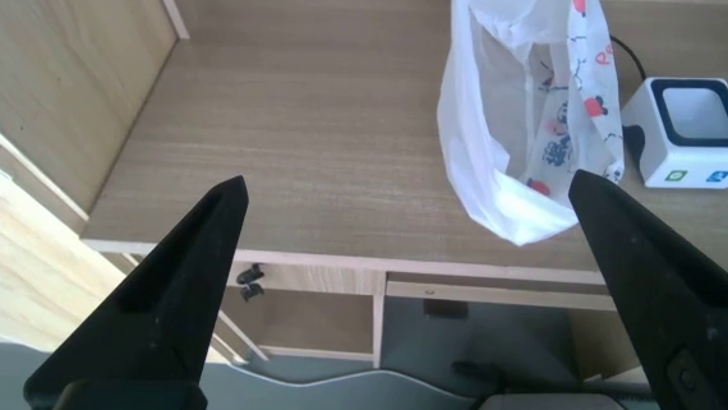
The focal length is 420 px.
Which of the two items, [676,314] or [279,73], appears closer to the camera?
[676,314]

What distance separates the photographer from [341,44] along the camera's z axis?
61.2cm

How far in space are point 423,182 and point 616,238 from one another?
375 millimetres

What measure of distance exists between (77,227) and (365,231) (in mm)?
310

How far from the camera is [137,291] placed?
0.085 meters

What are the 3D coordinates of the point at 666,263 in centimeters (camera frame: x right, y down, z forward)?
(6.3, 1.2, 8.8)

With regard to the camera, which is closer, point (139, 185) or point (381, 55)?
point (139, 185)

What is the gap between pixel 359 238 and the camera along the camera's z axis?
0.439 metres

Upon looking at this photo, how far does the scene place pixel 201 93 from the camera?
554 mm

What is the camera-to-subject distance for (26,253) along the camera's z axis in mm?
514

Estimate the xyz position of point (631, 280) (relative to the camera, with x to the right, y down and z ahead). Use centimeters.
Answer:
(6.3, 1.8, 9.9)

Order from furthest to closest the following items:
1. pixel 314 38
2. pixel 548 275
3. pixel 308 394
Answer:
1. pixel 308 394
2. pixel 314 38
3. pixel 548 275

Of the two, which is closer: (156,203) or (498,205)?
(498,205)

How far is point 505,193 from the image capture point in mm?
363

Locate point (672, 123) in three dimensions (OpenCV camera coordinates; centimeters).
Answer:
(32.9, -8.7, 45.0)

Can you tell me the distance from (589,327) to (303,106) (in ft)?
2.875

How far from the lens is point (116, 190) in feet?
1.547

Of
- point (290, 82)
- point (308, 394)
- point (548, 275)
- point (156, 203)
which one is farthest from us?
point (308, 394)

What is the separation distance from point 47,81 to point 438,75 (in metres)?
0.439

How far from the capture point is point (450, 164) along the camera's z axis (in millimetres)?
431

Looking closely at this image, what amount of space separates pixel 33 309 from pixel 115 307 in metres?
0.848

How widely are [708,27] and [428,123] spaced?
48.5 cm

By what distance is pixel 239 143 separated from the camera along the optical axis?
1.670 ft
